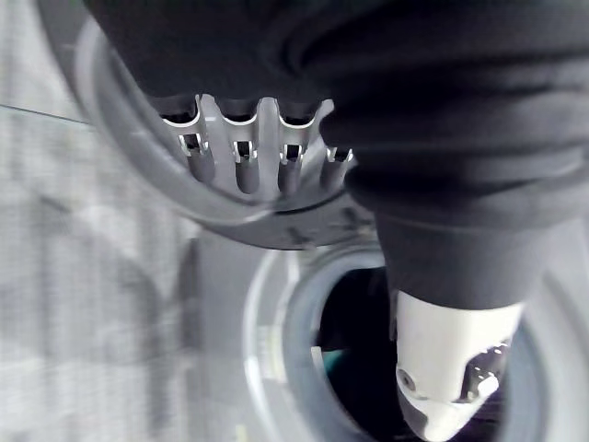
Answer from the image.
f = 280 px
Need depth of the point at (405, 222) from the camera. [cm] A rough figure will do. Format: JSON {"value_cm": 7}
Which is at a greater distance from the camera, the point at (438, 384) or the point at (143, 17)? Format: JSON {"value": "point at (438, 384)"}
What's the camera depth reading for the point at (248, 70)? [cm] A rough figure will do. Format: JSON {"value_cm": 8}
Between the point at (248, 70) and the point at (143, 17), how far is it? [cm] A rough figure will do. Format: JSON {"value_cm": 3}
From where the camera stands, is the point at (412, 421) or the point at (343, 81) closer? Format: JSON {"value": "point at (343, 81)"}
